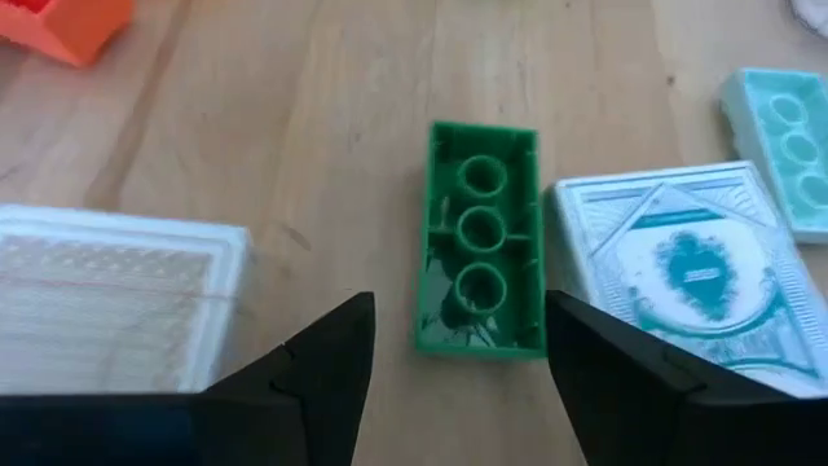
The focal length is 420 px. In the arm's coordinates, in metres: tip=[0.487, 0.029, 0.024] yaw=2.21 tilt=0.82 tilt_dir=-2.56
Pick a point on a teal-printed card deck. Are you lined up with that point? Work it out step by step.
Teal-printed card deck: at (685, 271)
Spot straight below the gripper: (457, 306)
Offset right in the picture ≈ 0.062 m
Offset up in the picture ≈ 0.010 m
Picture right, in the arm's axes = (cos(yaw), sin(yaw)) = (cos(2.21), sin(2.21)) = (-0.597, 0.803)
Picture up, in the arm's axes = (-sin(yaw), cos(yaw)) = (-0.803, -0.597)
Move = offset right × picture right + offset up × picture up = 0.062 × (-0.597, 0.803) + 0.010 × (-0.803, -0.597) = (-0.045, 0.044) m
Goal = tip + move = (0.487, 0.029) + (-0.045, 0.044) = (0.442, 0.073) m
Length of the move = √((-0.045)² + 0.044²) = 0.063 m
Lined up (within 0.02 m)? 0.063 ≥ 0.02, so no
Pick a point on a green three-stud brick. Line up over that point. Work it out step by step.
Green three-stud brick: at (481, 240)
Spot straight below the gripper: (457, 306)
Offset right in the picture ≈ 0.007 m
Offset up in the picture ≈ 0.018 m
Picture right, in the arm's axes = (cos(yaw), sin(yaw)) = (cos(2.21), sin(2.21)) = (-0.597, 0.803)
Picture up, in the arm's axes = (-sin(yaw), cos(yaw)) = (-0.803, -0.597)
Move = offset right × picture right + offset up × picture up = 0.007 × (-0.597, 0.803) + 0.018 × (-0.803, -0.597) = (-0.019, -0.005) m
Goal = tip + move = (0.487, 0.029) + (-0.019, -0.005) = (0.468, 0.024) m
Length of the move = √((-0.019)² + (-0.005)²) = 0.01965 m
Lined up before the move (within 0.02 m)? 0.01965 < 0.02, so yes
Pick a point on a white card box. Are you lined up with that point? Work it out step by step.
White card box: at (117, 298)
Spot straight below the gripper: (457, 306)
Offset right in the picture ≈ -0.083 m
Offset up in the picture ≈ -0.001 m
Picture right, in the arm's axes = (cos(yaw), sin(yaw)) = (cos(2.21), sin(2.21)) = (-0.597, 0.803)
Picture up, in the arm's axes = (-sin(yaw), cos(yaw)) = (-0.803, -0.597)
Move = offset right × picture right + offset up × picture up = -0.083 × (-0.597, 0.803) + (-0.001) × (-0.803, -0.597) = (0.050, -0.066) m
Goal = tip + move = (0.487, 0.029) + (0.050, -0.066) = (0.537, -0.037) m
Length of the move = √(0.050² + (-0.066)²) = 0.083 m
Lined up (within 0.02 m)? 0.083 ≥ 0.02, so no
